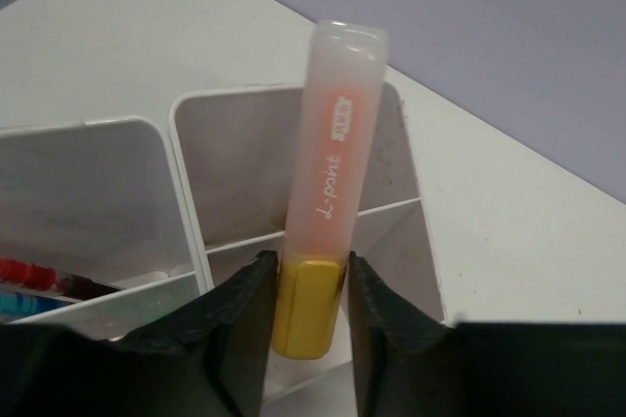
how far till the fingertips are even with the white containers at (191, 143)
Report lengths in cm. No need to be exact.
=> 3cm forward.
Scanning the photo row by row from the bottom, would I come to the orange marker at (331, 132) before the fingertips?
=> No.
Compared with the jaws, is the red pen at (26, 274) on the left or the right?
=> Easy: left.
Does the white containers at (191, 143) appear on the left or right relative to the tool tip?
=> Left, as far as I can tell.
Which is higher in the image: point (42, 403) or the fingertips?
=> The fingertips are higher in the image.
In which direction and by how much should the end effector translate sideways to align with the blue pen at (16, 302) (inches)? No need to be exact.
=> Roughly 4in to the left.
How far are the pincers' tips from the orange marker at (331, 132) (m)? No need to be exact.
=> Something like 0.05m.
